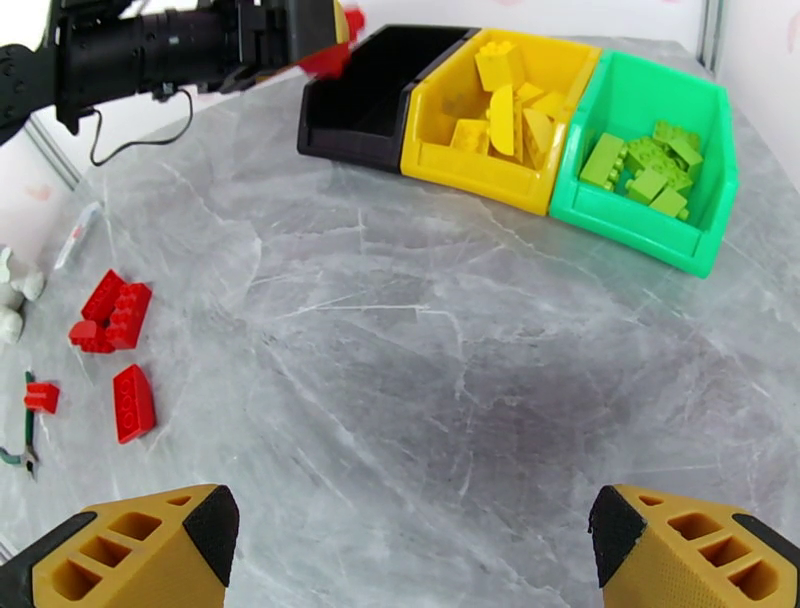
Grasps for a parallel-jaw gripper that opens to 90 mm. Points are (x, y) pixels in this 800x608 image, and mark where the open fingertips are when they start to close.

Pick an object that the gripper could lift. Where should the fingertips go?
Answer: [[94, 368], [106, 317]]

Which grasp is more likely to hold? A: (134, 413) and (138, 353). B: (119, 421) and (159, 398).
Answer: B

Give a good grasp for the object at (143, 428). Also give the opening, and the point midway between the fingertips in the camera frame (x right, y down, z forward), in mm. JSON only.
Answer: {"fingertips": [[142, 364], [144, 457]], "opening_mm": 87, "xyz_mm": [-225, 85, 290]}

